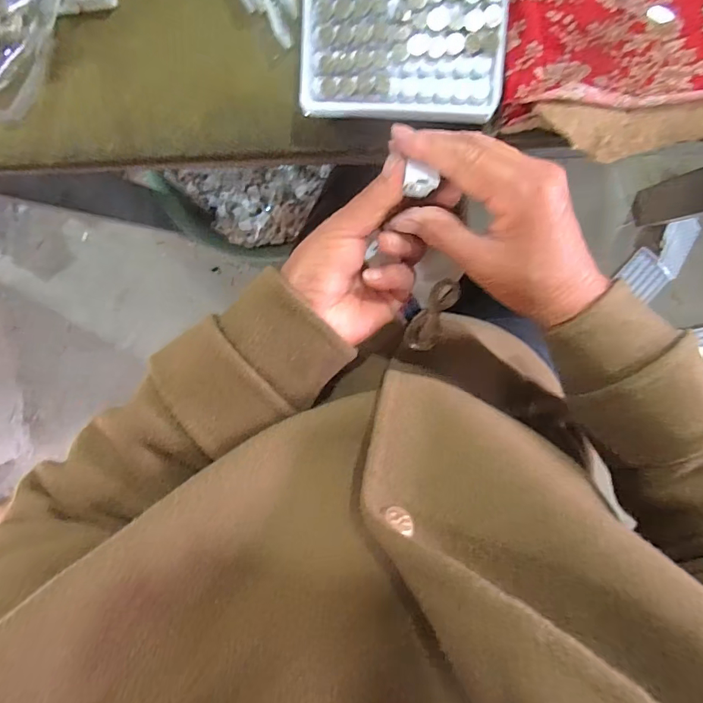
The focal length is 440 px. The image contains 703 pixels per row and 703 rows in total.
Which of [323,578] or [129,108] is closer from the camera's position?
[323,578]

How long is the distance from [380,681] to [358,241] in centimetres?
20.5

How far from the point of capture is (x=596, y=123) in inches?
10.54

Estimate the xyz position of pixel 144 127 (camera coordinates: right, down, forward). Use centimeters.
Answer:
(-15.0, -16.4, 31.7)

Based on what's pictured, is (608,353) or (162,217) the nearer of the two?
(608,353)

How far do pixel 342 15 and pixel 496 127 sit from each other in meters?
0.12

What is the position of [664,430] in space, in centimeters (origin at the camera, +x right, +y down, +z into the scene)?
(17.3, 4.3, 23.5)

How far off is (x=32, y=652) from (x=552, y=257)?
27.3 centimetres

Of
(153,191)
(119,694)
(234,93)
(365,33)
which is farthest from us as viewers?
(153,191)

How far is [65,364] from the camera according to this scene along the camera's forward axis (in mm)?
1134

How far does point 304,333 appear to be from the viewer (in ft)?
0.84

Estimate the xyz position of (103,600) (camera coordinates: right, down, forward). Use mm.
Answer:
(-92, 92, 171)

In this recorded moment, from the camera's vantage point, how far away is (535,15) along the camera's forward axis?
10.38 inches

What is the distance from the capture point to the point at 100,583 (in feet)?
0.58

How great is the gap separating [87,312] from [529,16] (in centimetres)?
116.1

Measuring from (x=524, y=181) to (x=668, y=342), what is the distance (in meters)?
0.13

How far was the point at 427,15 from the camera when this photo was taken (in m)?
0.27

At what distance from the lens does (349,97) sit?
0.28m

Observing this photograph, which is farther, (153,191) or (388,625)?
(153,191)

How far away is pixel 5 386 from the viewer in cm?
109.0

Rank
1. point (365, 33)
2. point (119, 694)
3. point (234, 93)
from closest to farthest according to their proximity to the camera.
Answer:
point (119, 694)
point (365, 33)
point (234, 93)

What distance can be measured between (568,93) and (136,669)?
0.36 meters

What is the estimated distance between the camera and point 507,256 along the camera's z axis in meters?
0.23
